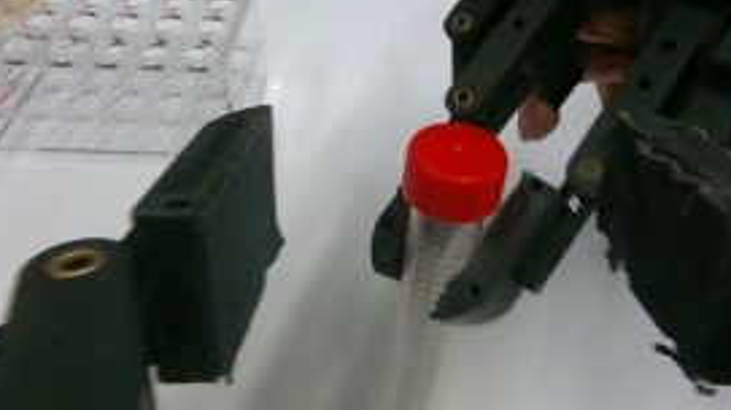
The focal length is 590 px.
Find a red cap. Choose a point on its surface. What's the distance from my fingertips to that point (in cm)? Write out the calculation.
Where the fingertips would meet: pixel (435, 169), depth ≈ 11.4 cm
Red cap: pixel (454, 157), depth ≈ 11.9 cm
Ahead = object depth − fingertip depth = 11.9 − 11.4 = 0.5 cm
Right of the fingertips ≈ 0.4 cm
Down from the fingertips ≈ -0.2 cm
Total distance = √(ahead² + right² + down²) = √(0.5² + 0.4² + (-0.2)²) = 0.7 cm
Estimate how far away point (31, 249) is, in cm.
29.5
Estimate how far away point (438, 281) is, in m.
0.136
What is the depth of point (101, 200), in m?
0.319
